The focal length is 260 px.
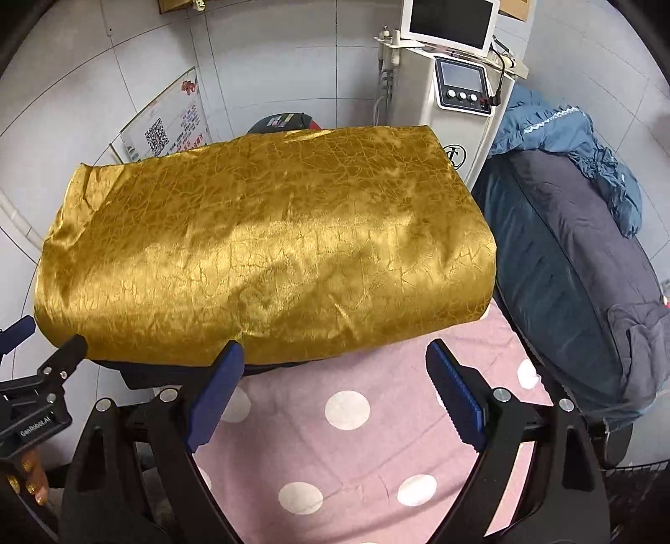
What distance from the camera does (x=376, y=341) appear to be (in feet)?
0.688

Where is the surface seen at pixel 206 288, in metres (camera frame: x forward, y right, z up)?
(0.182, -0.099, -0.013)

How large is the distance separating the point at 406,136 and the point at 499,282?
1172 millimetres

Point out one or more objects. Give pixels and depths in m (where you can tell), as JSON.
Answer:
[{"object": "white machine", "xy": [457, 105], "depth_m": 0.634}, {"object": "blue blanket", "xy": [557, 130]}]

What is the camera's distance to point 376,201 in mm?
220

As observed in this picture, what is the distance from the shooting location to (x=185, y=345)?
0.184 m

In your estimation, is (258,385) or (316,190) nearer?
(316,190)

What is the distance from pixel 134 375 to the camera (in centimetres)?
26.8

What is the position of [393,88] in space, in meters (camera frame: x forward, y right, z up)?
(0.747, 0.219, 0.673)

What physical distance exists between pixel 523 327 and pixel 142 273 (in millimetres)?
1344

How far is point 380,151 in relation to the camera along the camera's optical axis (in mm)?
260

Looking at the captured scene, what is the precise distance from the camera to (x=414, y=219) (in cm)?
21.6

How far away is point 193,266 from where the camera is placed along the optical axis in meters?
0.183

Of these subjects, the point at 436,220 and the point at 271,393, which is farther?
the point at 271,393

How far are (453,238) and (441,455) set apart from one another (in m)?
0.366

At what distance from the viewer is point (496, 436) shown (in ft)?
0.168

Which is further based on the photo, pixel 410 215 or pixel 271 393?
pixel 271 393

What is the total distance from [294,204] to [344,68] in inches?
45.54
